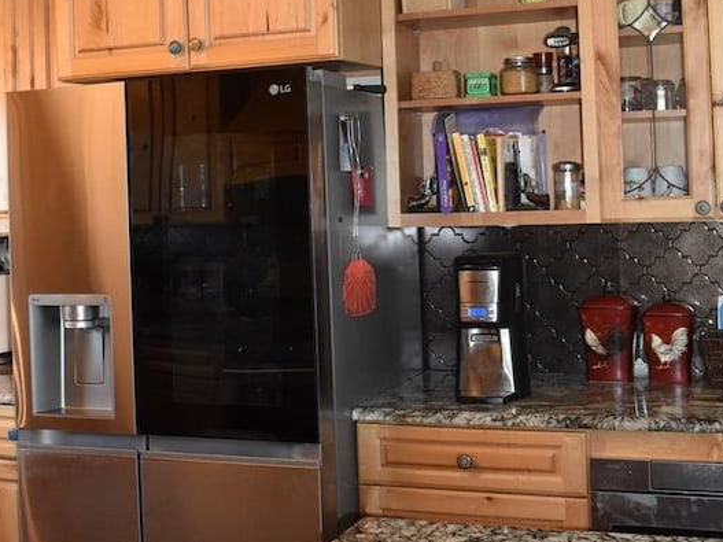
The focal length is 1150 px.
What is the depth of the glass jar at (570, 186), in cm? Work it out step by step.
Opposite edges: (567, 160), (568, 210)
Real size ≈ 14.2 cm
Size in the image = √((568 - 567)² + (210 - 160)²) = 50 px
Distance from the camera = focal length × real size / size in the image = 1150 × 14.2 / 50 = 326.6 cm
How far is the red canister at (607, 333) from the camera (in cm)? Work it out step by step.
Opposite edges: (607, 293), (607, 384)
Real size ≈ 26.1 cm
Size in the image = 384 - 293 = 91 px
Distance from the camera = focal length × real size / size in the image = 1150 × 26.1 / 91 = 329.8 cm
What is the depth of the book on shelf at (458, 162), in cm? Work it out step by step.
Opposite edges: (450, 112), (467, 211)
Real size ≈ 28.6 cm
Size in the image = √((467 - 450)² + (211 - 112)²) = 100 px
Distance from the camera = focal length × real size / size in the image = 1150 × 28.6 / 100 = 328.9 cm
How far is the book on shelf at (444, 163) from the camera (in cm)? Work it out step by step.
Opposite edges: (442, 113), (448, 213)
Real size ≈ 29.2 cm
Size in the image = √((448 - 442)² + (213 - 113)²) = 100 px
Distance from the camera = focal length × real size / size in the image = 1150 × 29.2 / 100 = 335.8 cm
